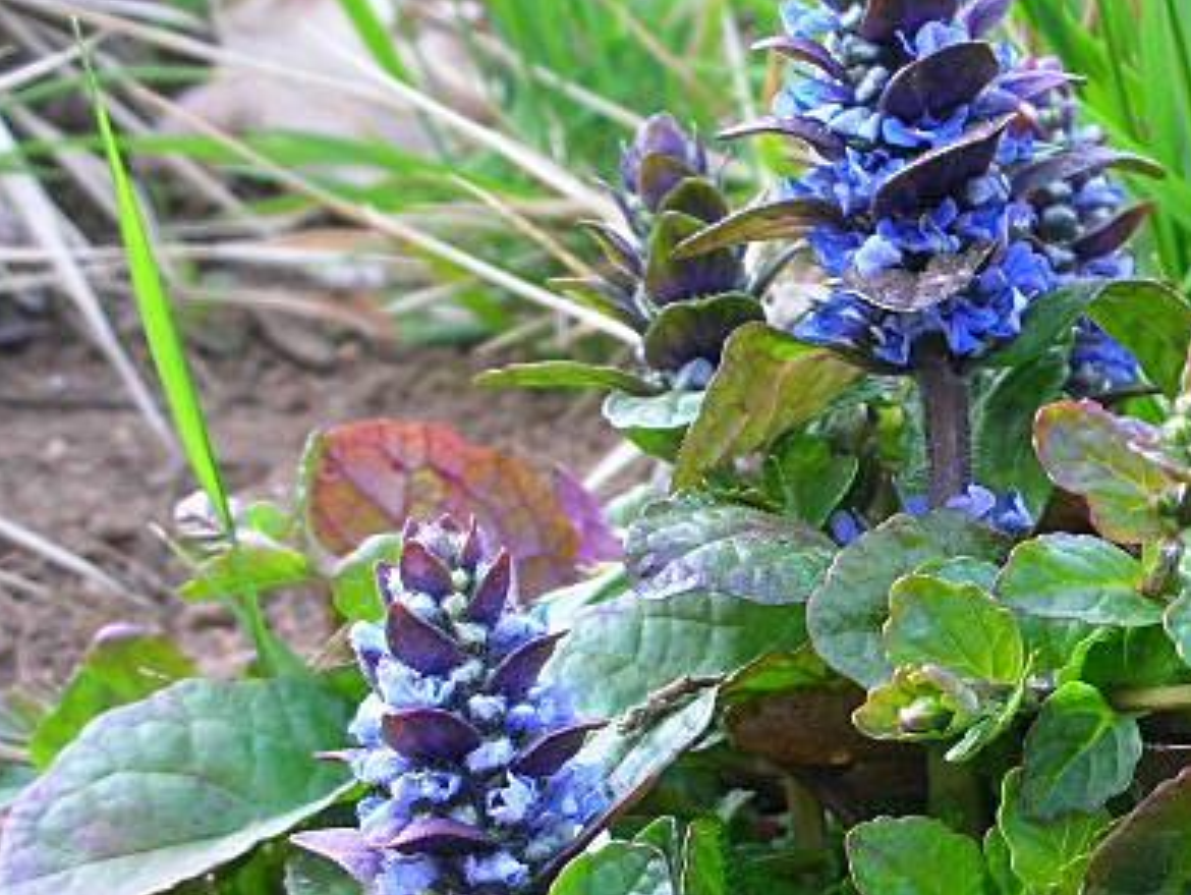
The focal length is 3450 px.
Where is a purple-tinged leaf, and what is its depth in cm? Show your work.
Position in the image: (450, 490)
Edges: (300, 462), (612, 536)
Apparent span = √((612 − 300)² + (536 − 462)²) = 321 px
True span ≈ 4.0 cm
Depth = focal length × true span / apparent span = 3450 × 4.0 / 321 = 43.0 cm
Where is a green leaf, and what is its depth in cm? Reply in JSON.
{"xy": [169, 792], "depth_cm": 39.9}
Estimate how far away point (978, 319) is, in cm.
36.9
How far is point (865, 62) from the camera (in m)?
0.362
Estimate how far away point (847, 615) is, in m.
0.360
